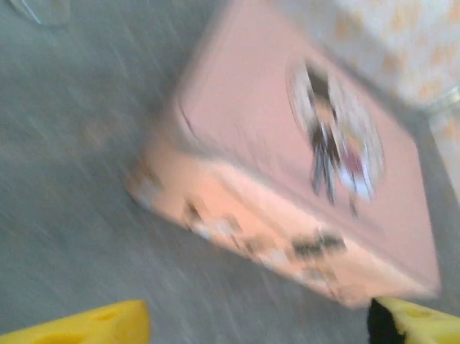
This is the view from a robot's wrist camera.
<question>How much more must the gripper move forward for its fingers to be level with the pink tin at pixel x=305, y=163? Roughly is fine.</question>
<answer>5 in</answer>
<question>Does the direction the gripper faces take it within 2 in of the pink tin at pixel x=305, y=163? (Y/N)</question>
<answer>Y</answer>
